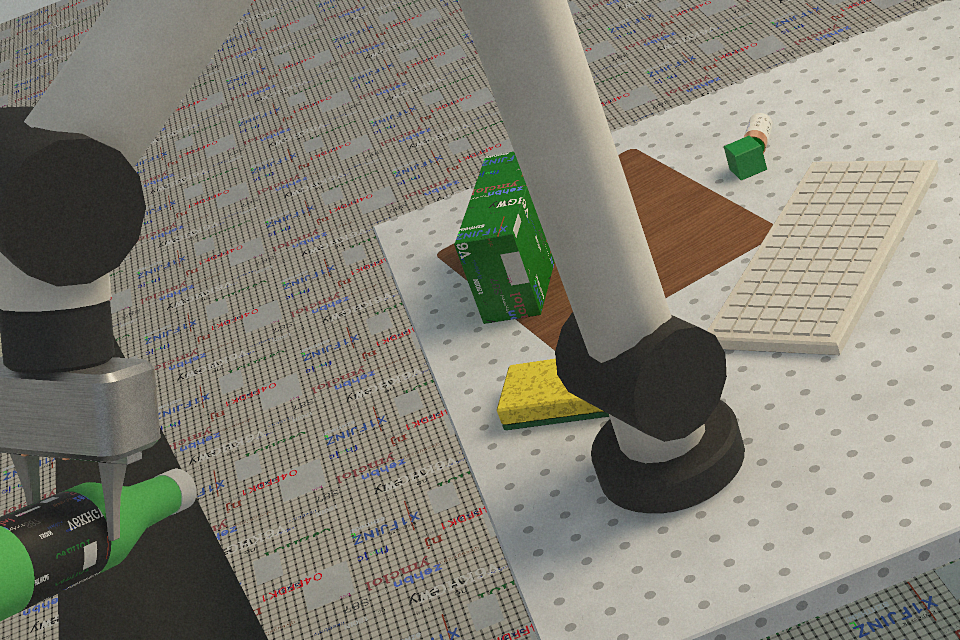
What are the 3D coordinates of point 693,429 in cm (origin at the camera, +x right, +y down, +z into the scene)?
(16.9, 8.7, 137.4)

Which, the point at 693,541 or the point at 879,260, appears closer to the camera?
the point at 693,541

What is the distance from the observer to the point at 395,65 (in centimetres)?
465.0

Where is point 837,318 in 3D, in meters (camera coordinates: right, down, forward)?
(0.314, -0.001, 1.519)

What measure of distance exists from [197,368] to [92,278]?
101.06 inches

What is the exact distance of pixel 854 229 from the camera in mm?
1629

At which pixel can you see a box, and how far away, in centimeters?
(504, 244), 166.4 centimeters

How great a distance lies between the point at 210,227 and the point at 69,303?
3.116m

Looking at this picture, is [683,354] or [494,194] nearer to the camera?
[683,354]

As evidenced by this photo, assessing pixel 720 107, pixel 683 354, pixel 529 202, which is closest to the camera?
pixel 683 354

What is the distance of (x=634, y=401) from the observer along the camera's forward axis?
4.358 feet

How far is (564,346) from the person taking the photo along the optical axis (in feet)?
4.580

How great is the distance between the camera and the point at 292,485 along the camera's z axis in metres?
3.165

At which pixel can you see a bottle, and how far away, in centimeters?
[78, 536], 110.8 centimeters

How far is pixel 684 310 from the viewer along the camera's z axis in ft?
5.364

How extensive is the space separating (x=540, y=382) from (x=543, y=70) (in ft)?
1.387

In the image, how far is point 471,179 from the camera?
12.987ft

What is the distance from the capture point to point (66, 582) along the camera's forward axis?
1.104 meters

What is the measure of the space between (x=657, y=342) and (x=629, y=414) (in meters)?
0.062
